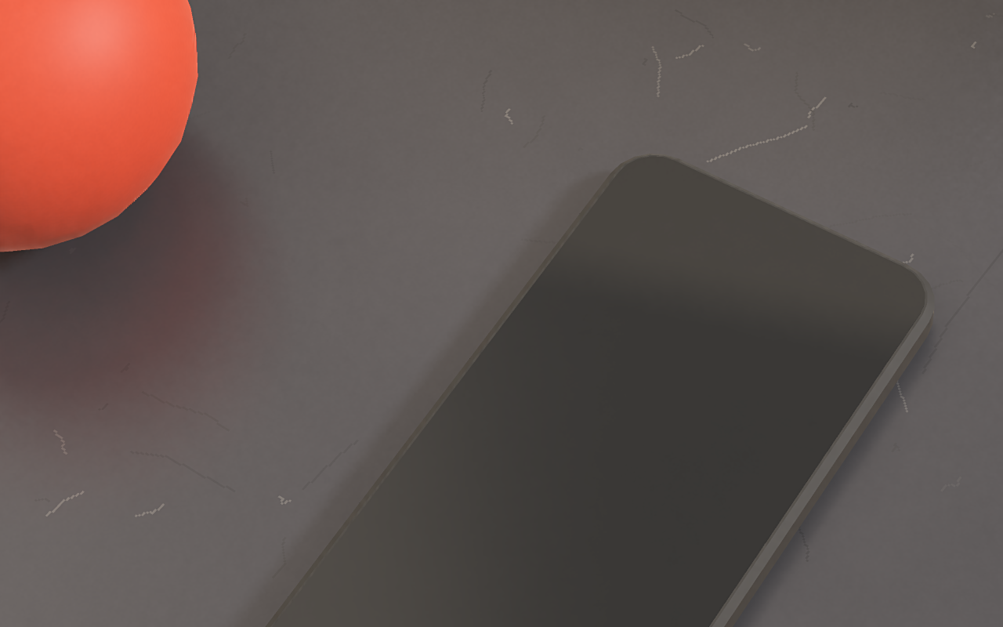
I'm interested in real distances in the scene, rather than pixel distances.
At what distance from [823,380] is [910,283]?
0.03 meters

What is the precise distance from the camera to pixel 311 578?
61.0cm

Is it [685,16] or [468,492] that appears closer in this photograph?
[468,492]

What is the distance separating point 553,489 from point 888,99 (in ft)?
0.41

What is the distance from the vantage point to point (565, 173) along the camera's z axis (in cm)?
67.4

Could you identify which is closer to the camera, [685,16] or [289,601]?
[289,601]

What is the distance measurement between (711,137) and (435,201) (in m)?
0.06

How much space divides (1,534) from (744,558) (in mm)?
145

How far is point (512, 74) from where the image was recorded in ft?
2.26

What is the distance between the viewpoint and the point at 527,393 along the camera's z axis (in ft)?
2.08

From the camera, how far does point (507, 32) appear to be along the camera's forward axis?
0.70 metres

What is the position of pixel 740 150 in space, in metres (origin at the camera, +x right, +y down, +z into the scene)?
(0.050, -0.034, 0.675)

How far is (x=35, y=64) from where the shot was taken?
615 mm

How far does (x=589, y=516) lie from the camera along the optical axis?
0.61 meters

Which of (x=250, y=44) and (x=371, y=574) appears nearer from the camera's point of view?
(x=371, y=574)

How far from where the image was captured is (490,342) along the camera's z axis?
0.64 meters

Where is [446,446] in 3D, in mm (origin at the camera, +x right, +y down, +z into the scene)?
(-11, 26, 626)

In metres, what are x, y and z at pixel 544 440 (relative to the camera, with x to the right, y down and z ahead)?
(0.008, 0.025, 0.626)

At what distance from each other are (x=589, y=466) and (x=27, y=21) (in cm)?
13.7

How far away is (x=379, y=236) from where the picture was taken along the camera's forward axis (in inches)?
26.24

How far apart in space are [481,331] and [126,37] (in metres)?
0.09
